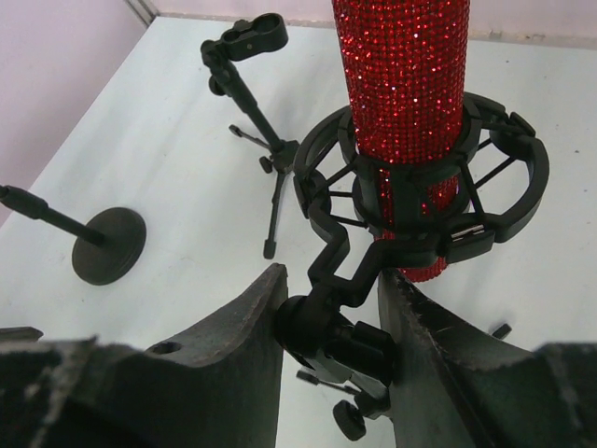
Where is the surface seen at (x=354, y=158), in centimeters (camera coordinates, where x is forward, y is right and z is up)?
(14.5, 2.1, 2.4)

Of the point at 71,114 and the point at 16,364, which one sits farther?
the point at 71,114

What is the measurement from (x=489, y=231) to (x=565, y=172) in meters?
0.332

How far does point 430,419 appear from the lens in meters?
0.068

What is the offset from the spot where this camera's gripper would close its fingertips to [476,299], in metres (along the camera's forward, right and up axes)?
(0.213, 0.154, -0.053)

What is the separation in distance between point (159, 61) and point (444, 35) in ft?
2.373

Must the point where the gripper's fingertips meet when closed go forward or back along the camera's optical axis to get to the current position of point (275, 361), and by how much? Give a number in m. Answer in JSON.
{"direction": "back", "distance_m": 0.038}

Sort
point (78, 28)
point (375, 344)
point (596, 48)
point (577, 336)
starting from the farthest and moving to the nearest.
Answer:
point (78, 28) → point (596, 48) → point (577, 336) → point (375, 344)

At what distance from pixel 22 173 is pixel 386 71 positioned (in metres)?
0.801

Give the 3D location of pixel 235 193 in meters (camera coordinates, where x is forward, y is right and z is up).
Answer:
(0.530, -0.080, 0.039)

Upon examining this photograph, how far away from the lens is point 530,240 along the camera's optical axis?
0.365 m

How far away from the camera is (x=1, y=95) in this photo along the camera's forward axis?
684 mm

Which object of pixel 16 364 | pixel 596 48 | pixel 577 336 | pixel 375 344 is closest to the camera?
pixel 16 364

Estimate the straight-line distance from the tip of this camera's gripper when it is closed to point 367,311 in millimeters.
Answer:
257

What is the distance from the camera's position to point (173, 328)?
477 mm

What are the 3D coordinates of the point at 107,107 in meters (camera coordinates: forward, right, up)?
(0.721, -0.326, 0.200)

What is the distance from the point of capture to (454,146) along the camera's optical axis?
13.4cm

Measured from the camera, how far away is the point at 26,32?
2.256 ft

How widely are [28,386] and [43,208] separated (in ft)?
1.691

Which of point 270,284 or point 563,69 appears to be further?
point 563,69

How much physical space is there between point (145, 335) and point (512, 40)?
0.574m

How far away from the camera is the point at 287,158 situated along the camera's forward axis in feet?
1.569

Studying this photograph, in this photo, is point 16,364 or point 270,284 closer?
point 16,364

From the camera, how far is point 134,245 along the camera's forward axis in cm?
54.2

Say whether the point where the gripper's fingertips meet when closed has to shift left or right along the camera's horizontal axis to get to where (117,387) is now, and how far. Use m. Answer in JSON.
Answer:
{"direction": "left", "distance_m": 0.030}

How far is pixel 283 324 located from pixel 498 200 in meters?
0.350

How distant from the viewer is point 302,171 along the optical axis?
152 millimetres
